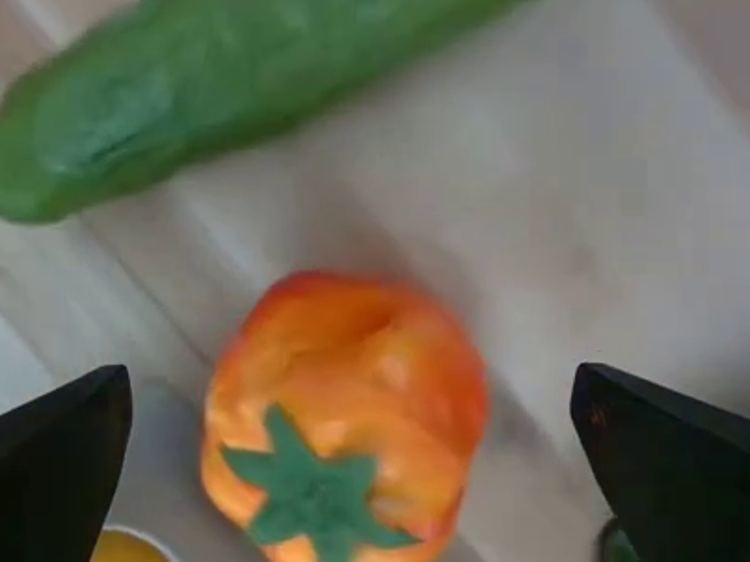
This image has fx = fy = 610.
(1) to reach the long green plastic cucumber @ (x=255, y=62) do the jaws go right? Yes or no?
Solution: no
(2) How far the fingers are from the green star-shaped stem @ (x=319, y=495)? Give it in millimetres. Answer in a sentence.
Solution: Distance is 39 mm.
(3) From where this photo was taken, how far away is the long green plastic cucumber @ (x=255, y=62)? Give it in millimetres. Tell me briefly.
Solution: About 139 mm.
(4) Teleop check: in the wrist view, should I jog up or down to line up with the long green plastic cucumber @ (x=255, y=62), and how far? Give it in millimetres. Answer in a sentence.
Solution: I'd say 58 mm up.
